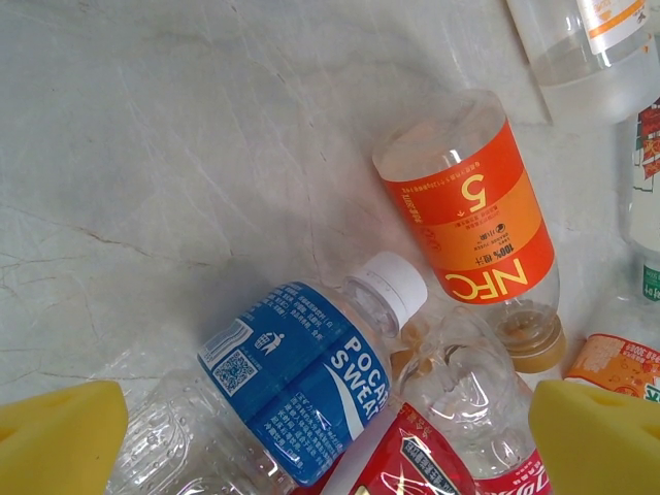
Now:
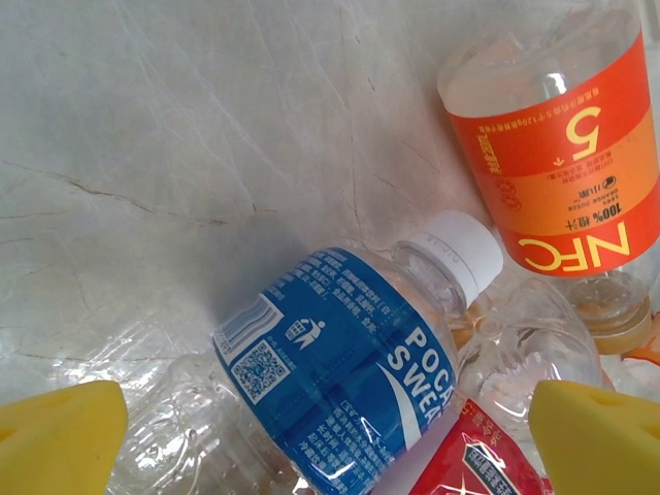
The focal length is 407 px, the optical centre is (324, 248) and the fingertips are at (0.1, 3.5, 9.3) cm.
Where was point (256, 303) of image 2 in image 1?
[232, 325]
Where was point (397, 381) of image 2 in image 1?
[339, 377]
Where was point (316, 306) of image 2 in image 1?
[277, 323]
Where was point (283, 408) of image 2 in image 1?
[252, 398]
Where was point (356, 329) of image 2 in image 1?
[308, 338]
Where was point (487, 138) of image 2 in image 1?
[409, 197]
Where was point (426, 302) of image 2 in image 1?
[365, 323]
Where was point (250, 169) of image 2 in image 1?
[228, 223]
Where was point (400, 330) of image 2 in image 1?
[340, 338]
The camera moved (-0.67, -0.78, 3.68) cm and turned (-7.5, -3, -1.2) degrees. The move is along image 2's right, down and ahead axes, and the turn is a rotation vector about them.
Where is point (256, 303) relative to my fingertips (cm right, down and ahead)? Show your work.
Same point in image 1: (232, 325)
Lens distortion: small
Without the rotation = (232, 325) rotated by (7.5, 3, 1.2) degrees = (254, 269)
Parallax in y = 269 - 303 = -34 px
Pixels from centre = 269 - 248 = 21 px
Depth = (focal length * move down - pixels from centre * move ahead) / parallax = (407 * (-0.78) - 21 * 3.68) / (-34) = (-317.46 - 77.28) / (-34) = -394.74 / (-34) = 11.6 cm
Right of the camera = (x - centre x) * depth / focal length = (256 - 324) * 11.6 / 407 = -1.9 cm
Down from the camera = (y - centre y) * depth / focal length = (303 - 248) * 11.6 / 407 = 1.6 cm
Offset = (right, down, depth) - fingertips = (-1.9, 1.6, 11.6) - (0.1, 3.5, 9.3) = (-2.0, -1.9, 2.3) cm
Between the fingers? no
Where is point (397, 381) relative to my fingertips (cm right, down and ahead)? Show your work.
Same point in image 1: (339, 377)
Lens distortion: small
Without the rotation = (339, 377) rotated by (7.5, 3, 1.2) degrees = (358, 321)
Parallax in y = 321 - 381 = -60 px
Pixels from centre = 321 - 248 = 73 px
Depth = (focal length * move down - pixels from centre * move ahead) / parallax = (407 * (-0.78) - 73 * 3.68) / (-60) = (-317.46 - 268.64) / (-60) = -586.1 / (-60) = 9.8 cm
Right of the camera = (x - centre x) * depth / focal length = (397 - 324) * 9.8 / 407 = 1.8 cm
Down from the camera = (y - centre y) * depth / focal length = (381 - 248) * 9.8 / 407 = 3.2 cm
Offset = (right, down, depth) - fingertips = (1.8, 3.2, 9.8) - (0.1, 3.5, 9.3) = (1.7, -0.3, 0.5) cm
Between the fingers? maybe
